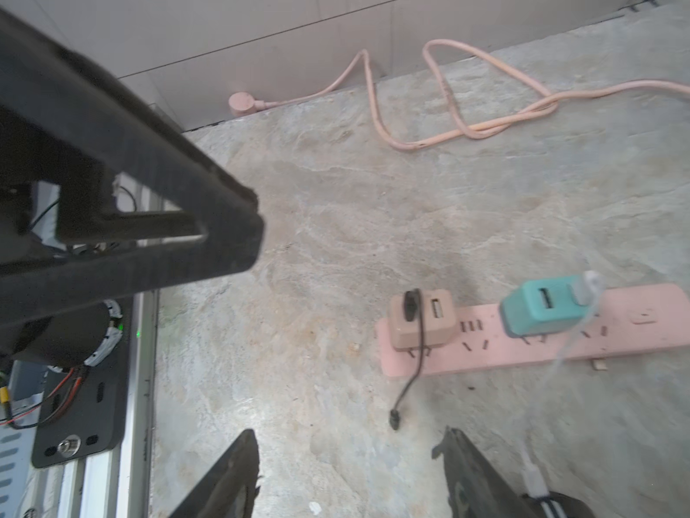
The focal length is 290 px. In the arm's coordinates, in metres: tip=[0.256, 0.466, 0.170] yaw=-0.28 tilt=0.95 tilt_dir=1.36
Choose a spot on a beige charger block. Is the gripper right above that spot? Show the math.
Beige charger block: pixel (438, 307)
Going straight down, the gripper lands at: (369, 442)
Offset right in the picture ~ 0.050 m
Offset up in the picture ~ 0.073 m
Picture right, in the arm's axes = (cos(yaw), sin(yaw)) = (cos(-0.28), sin(-0.28)) = (0.961, -0.276)
Picture up, in the arm's axes = (-sin(yaw), cos(yaw)) = (0.276, 0.961)
Move = offset right * picture right + offset up * picture up = 0.050 * (0.961, -0.276) + 0.073 * (0.276, 0.961) = (0.068, 0.056) m
Goal = tip + move = (0.256, 0.466) + (0.068, 0.056) = (0.324, 0.522) m
Distance to move = sqrt(0.068**2 + 0.056**2) = 0.088 m
Lined up (within 0.02 m)? 0.088 >= 0.02, so no
